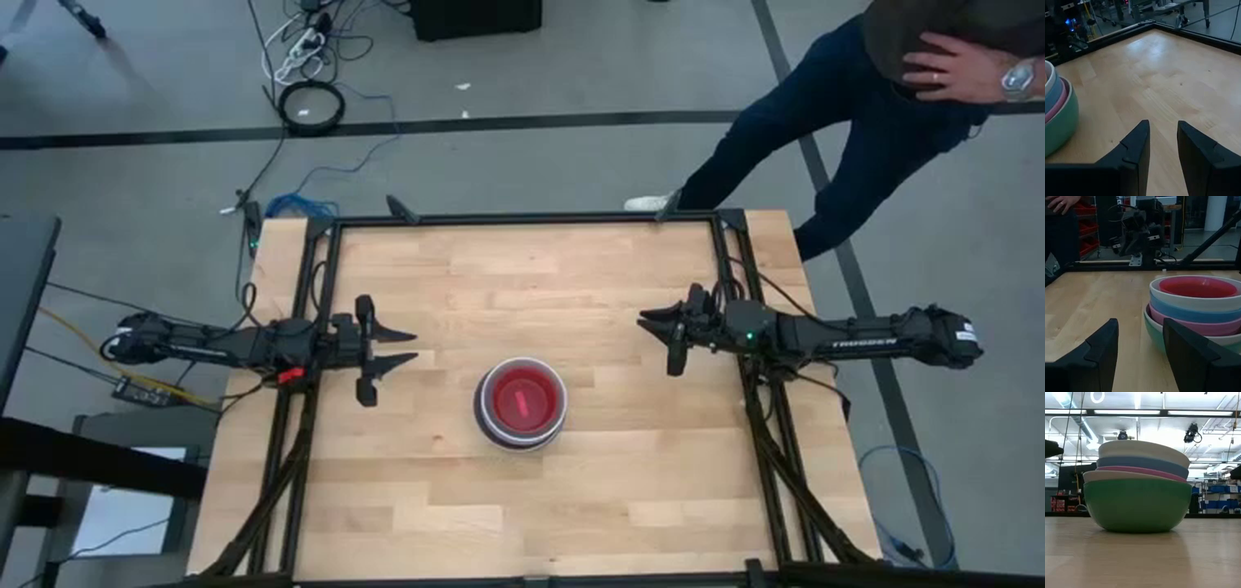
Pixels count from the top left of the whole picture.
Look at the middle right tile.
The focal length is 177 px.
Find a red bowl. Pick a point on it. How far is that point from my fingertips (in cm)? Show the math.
Where the fingertips would meet: pixel (1143, 326), depth ≈ 11.0 cm
Red bowl: pixel (1198, 287), depth ≈ 32.9 cm
Ahead = object depth − fingertip depth = 32.9 − 11.0 = 21.9 cm
Right of the fingertips ≈ 12.5 cm
Down from the fingertips ≈ -3.5 cm
Total distance = √(ahead² + right² + down²) = √(21.9² + 12.5² + (-3.5)²) = 25.5 cm
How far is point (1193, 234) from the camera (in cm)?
526.9
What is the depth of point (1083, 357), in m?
0.06
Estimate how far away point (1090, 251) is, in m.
3.58
